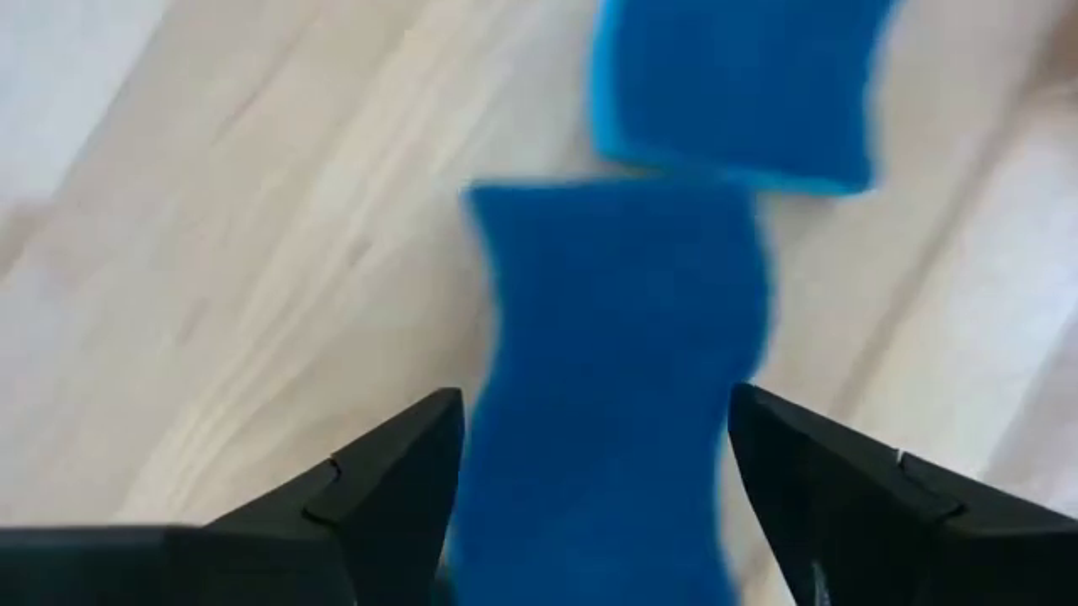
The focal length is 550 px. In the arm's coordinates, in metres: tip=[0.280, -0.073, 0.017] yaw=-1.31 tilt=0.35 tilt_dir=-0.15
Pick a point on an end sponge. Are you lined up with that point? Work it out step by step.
End sponge: at (615, 388)
Spot straight below the gripper: (576, 389)
Gap right in the picture ≈ 0.009 m
Gap up in the picture ≈ 0.000 m
Picture right, in the arm's axes = (cos(yaw), sin(yaw)) = (cos(-1.31), sin(-1.31)) = (0.258, -0.966)
Picture up, in the arm's axes = (-sin(yaw), cos(yaw)) = (0.966, 0.258)
Move = gap right × picture right + gap up × picture up = 0.009 × (0.258, -0.966) + 0.000 × (0.966, 0.258) = (0.002, -0.009) m
Goal = tip + move = (0.280, -0.073) + (0.002, -0.009) = (0.282, -0.082) m
Length of the move = √(0.002² + (-0.009)²) = 0.009 m
Lined up (within 0.02 m)? 0.009 < 0.02, so yes
